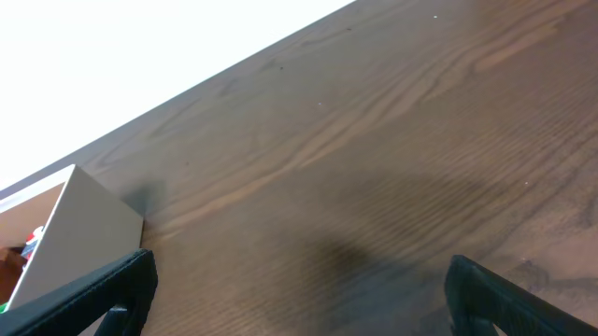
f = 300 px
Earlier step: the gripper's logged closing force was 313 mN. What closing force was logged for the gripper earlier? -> 313 mN
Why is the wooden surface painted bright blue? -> It isn't blue; it's brown.
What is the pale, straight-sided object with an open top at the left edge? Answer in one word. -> Box
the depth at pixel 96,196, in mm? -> Roughly 309 mm.
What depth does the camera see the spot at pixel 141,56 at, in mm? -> Roughly 525 mm.
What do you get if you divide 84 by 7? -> 12
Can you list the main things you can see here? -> Brown wooden surface, open box, dark gripper fingers
